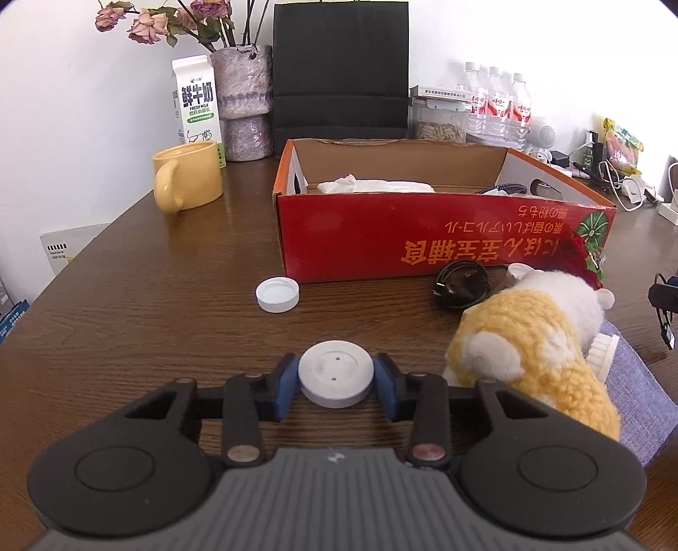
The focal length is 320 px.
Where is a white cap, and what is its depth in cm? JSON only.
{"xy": [278, 295], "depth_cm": 21.5}
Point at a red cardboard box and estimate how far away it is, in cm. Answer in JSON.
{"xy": [424, 237], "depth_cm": 21.9}
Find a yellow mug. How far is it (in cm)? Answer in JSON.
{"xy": [189, 180], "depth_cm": 35.8}
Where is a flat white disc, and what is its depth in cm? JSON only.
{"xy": [336, 373], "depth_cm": 14.8}
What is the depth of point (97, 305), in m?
0.219
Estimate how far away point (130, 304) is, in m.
0.221
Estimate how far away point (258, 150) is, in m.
0.579
